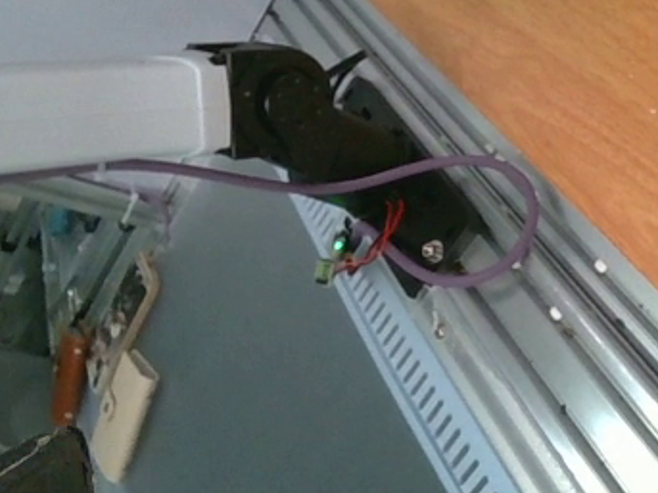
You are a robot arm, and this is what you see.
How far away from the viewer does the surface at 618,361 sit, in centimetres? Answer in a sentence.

The depth of the surface at 618,361 is 35.9 cm.

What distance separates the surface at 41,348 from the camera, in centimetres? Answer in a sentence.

In camera coordinates, the surface at 41,348 has a depth of 115.9 cm.

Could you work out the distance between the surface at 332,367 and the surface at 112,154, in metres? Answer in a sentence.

The surface at 332,367 and the surface at 112,154 sit about 0.226 m from each other.

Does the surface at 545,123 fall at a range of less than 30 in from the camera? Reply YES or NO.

YES

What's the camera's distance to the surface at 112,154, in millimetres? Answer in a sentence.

The estimated depth of the surface at 112,154 from the camera is 396 mm.

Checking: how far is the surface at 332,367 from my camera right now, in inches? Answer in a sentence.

Relative to the camera, the surface at 332,367 sits at a depth of 21.3 in.

